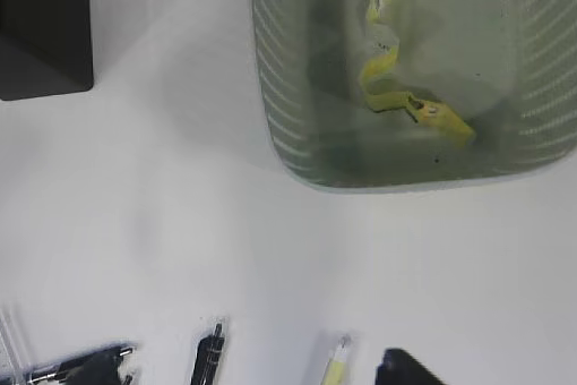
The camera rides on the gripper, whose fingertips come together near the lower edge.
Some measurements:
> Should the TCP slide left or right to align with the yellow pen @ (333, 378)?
I'd say right.
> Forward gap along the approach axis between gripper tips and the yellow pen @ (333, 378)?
Around 175 millimeters to go.
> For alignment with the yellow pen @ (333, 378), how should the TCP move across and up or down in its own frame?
The gripper should go 58 millimeters right and 139 millimeters down.
